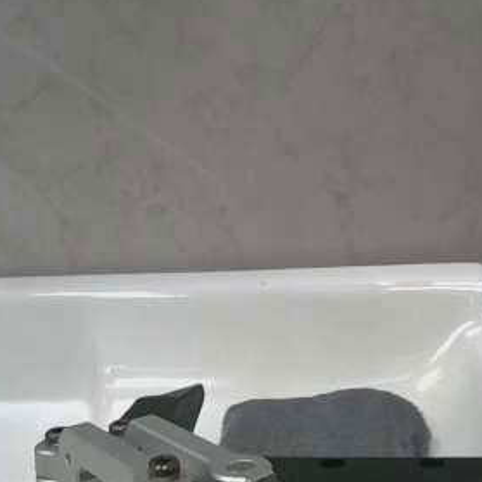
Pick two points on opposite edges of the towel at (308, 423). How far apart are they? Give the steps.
True span ≈ 9.3 cm
Edges: (223, 425), (425, 421)
Span in the image = √((425 - 223)² + (425 - 421)²) = 202 px
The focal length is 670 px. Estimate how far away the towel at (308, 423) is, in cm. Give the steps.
Distance = focal length · true span / span in the image = 670 · 9.3 / 202 = 30.8 cm
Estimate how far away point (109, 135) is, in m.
0.352
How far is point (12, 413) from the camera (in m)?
0.372
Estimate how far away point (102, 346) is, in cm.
36.5
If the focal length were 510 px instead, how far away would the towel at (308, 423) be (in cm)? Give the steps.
Distance = focal length · true span / span in the image = 510 · 9.3 / 202 = 23.5 cm
